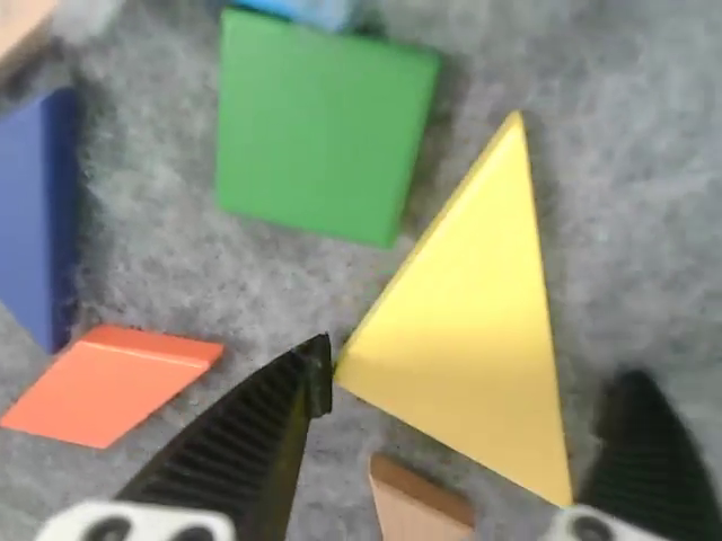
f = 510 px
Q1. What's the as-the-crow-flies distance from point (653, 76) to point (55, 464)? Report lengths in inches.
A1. 7.3 inches

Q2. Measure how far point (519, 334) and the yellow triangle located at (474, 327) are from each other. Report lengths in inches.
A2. 0.4 inches

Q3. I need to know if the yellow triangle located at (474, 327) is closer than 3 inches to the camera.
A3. No

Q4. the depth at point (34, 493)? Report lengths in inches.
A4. 6.7 inches

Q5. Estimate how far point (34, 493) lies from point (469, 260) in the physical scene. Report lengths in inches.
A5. 6.5 inches

